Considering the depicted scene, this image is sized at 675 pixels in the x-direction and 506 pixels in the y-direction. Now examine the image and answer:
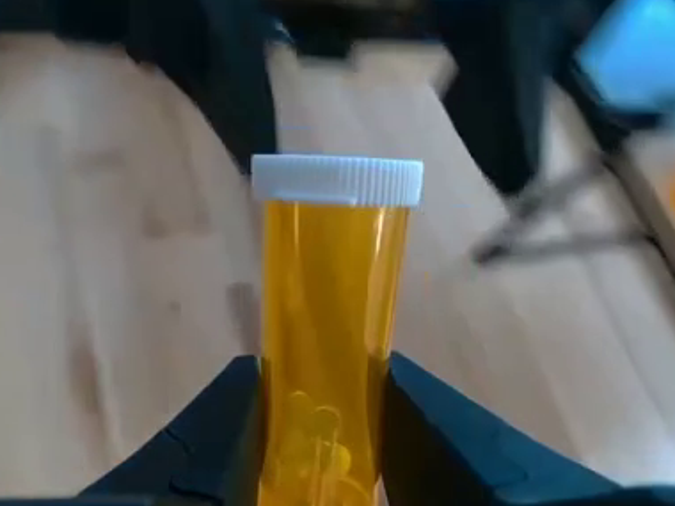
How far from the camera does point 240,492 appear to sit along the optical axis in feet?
0.237

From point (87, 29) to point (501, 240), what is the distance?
37.9 cm

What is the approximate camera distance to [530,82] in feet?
0.557

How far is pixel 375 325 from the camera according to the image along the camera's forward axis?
0.094 m

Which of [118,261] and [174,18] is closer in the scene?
[174,18]

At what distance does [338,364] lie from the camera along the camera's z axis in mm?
91

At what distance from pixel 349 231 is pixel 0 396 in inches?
10.98

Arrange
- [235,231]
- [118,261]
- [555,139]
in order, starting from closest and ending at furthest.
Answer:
1. [118,261]
2. [235,231]
3. [555,139]

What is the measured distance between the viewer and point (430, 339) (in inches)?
16.26

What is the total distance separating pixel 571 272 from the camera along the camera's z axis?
500 mm

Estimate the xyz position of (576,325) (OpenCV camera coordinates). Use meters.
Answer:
(0.185, 0.058, 0.473)

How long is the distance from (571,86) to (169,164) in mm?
429

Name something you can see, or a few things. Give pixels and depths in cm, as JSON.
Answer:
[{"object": "orange bottle", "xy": [329, 350], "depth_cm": 9.1}]

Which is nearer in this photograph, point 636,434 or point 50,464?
point 50,464

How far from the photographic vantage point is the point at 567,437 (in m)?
0.418

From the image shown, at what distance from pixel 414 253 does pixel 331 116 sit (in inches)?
5.25

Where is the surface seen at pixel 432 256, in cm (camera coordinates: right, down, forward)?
(7.0, 0.3, 44.9)

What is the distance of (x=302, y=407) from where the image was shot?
0.300 feet
